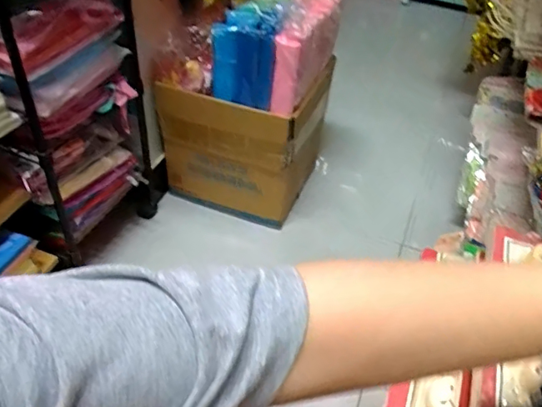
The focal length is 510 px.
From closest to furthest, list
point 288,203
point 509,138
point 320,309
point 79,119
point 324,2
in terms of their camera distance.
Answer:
point 320,309
point 79,119
point 324,2
point 509,138
point 288,203

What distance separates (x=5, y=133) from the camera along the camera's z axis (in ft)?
2.62

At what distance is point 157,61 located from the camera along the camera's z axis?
1072 mm

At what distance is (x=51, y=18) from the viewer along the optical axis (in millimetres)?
775

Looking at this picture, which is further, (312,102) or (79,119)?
(312,102)

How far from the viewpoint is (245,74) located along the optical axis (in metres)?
1.04

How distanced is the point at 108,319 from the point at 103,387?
0.081ft

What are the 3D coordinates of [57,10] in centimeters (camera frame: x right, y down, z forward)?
(-32.6, -29.5, 77.7)

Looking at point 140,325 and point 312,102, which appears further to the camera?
point 312,102

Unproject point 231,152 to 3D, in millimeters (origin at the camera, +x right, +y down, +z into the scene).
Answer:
(-91, -117, 1166)

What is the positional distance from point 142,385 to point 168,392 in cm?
1.2

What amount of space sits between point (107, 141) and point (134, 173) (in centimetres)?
9.1

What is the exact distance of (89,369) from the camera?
0.18 meters

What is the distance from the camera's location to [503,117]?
4.249 ft

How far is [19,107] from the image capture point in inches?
31.24

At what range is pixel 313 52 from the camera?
3.498 feet

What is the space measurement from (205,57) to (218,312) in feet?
3.26

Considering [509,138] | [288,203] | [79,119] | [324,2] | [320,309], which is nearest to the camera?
[320,309]

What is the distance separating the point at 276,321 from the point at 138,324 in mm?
61

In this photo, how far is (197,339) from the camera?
20.5cm

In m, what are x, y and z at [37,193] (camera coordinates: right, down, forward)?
(-0.426, -0.018, 0.931)

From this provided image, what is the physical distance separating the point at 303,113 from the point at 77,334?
97.4cm

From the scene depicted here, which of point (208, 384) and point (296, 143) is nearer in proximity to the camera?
point (208, 384)
